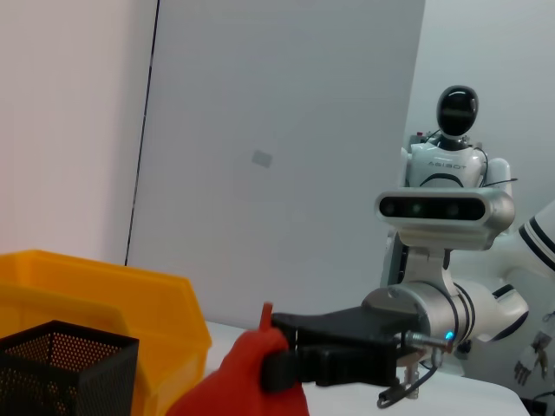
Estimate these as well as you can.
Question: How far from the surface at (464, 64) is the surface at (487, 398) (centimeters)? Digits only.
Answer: 227.8

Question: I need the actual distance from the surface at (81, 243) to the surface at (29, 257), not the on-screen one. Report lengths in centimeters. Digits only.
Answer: 18.4

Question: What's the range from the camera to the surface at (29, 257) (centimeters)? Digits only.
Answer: 57.0

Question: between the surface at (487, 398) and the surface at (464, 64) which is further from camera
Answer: surface at (464, 64)

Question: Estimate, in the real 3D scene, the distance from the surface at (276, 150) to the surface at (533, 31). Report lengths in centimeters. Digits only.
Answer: 225.8

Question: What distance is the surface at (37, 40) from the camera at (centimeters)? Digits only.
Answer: 62.5

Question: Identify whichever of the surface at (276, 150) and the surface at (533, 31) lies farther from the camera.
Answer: surface at (533, 31)

